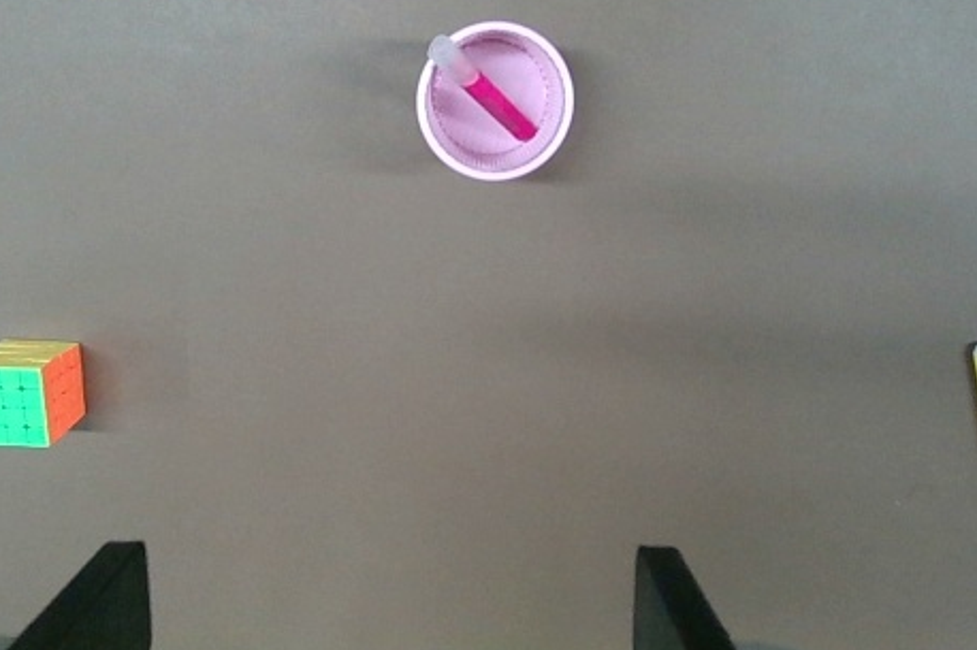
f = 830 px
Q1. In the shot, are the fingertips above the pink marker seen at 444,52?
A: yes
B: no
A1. B

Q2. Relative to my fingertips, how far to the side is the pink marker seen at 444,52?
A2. Right 1.1 cm

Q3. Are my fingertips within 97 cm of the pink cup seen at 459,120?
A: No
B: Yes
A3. B

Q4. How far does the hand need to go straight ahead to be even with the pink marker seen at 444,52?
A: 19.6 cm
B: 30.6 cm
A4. B

